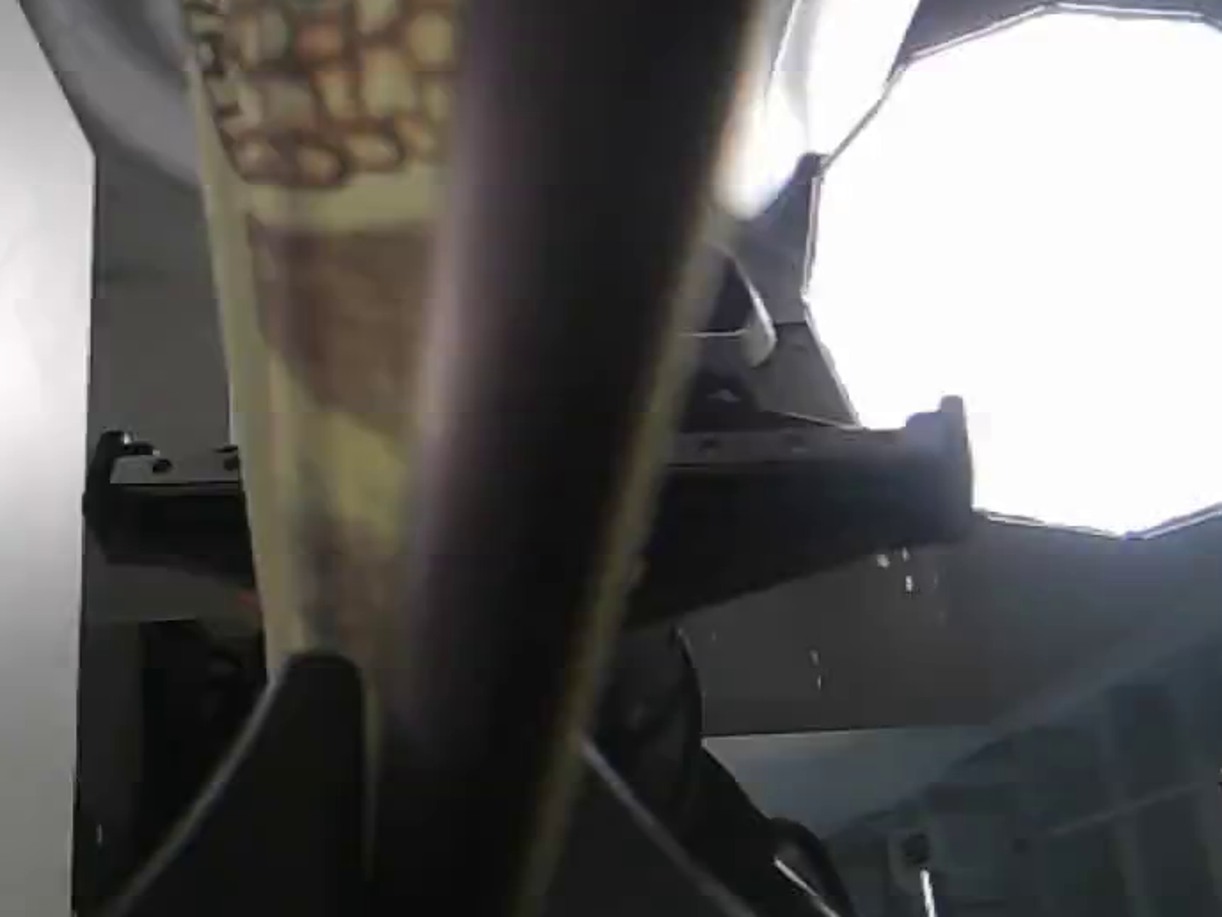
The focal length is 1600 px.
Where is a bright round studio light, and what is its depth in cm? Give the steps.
Position in the image: (1109, 231)
Endpoints: (1072, 525), (1130, 15)
Apparent size = √((1130 − 1072)² + (525 − 15)²) = 513 px
Real size ≈ 95.0 cm
Distance = focal length × real size ÷ apparent size = 1600 × 95.0 ÷ 513 = 296.3 cm
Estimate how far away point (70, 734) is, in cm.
69.2
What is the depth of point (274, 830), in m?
0.089
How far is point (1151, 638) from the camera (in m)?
4.908
